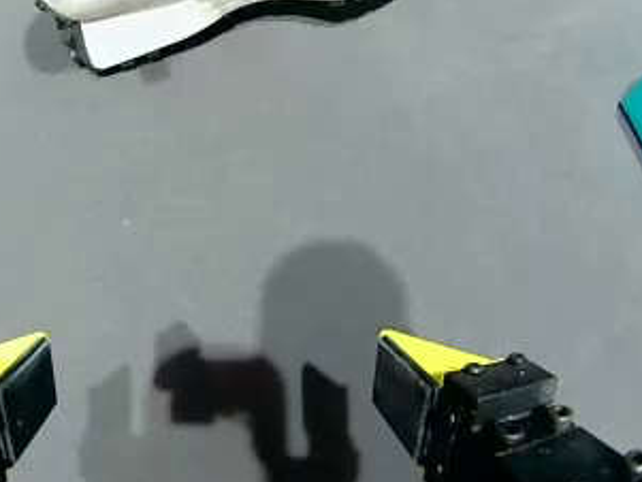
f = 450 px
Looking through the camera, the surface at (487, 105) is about 11 in away.
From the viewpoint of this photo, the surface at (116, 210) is 9 in away.
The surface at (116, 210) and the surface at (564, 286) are 10 in apart.
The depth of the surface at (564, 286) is 10 in.
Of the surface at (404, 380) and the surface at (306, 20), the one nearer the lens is the surface at (404, 380).
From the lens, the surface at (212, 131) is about 10 in away.
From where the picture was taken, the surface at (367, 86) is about 10 in away.
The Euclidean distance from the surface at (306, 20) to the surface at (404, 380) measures 9 in.
